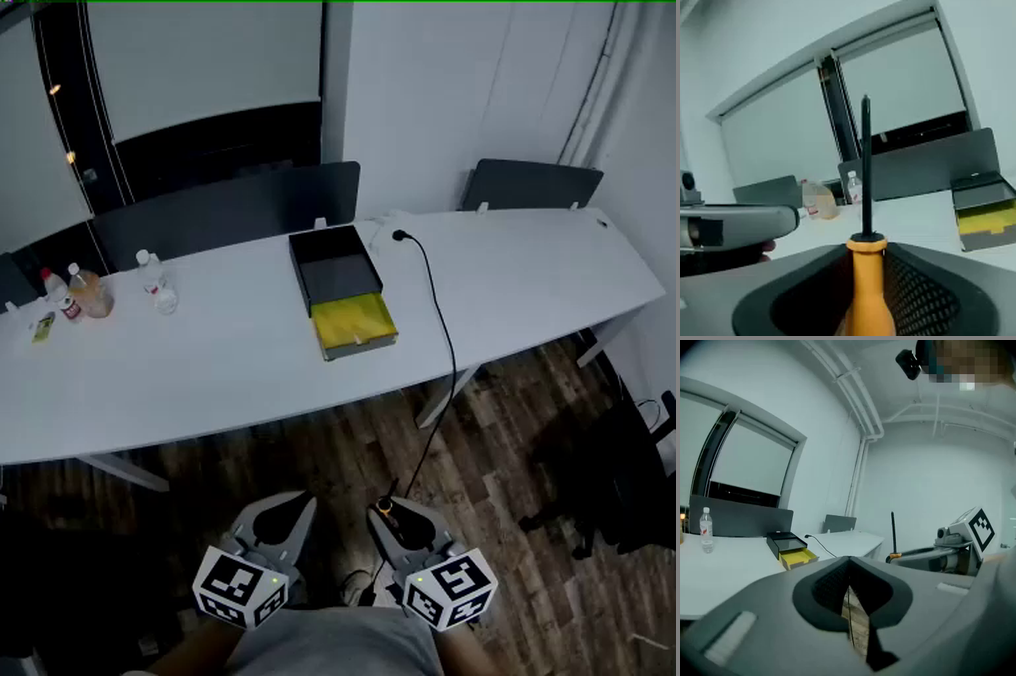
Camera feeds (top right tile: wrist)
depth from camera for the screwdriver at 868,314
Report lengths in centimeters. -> approx. 10.4 cm
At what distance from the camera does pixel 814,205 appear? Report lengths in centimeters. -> approx. 103.5 cm
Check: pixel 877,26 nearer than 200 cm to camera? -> yes
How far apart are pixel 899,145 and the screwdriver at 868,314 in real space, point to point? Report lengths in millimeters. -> approx. 1149 mm
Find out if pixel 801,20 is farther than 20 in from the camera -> yes
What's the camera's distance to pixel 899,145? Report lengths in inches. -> approx. 46.7 in
